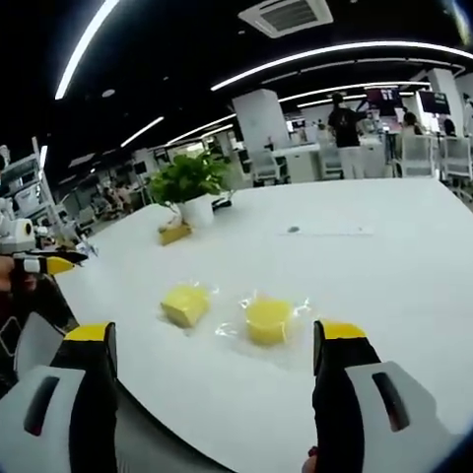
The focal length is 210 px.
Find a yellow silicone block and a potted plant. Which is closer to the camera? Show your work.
Yellow silicone block: pixel (185, 304), depth ≈ 38.9 cm
Potted plant: pixel (185, 184), depth ≈ 78.6 cm
Compare the depths: 38.9 < 78.6
Closer: yellow silicone block
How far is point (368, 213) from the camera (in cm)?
54.7
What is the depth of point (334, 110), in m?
2.104
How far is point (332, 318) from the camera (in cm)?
28.6
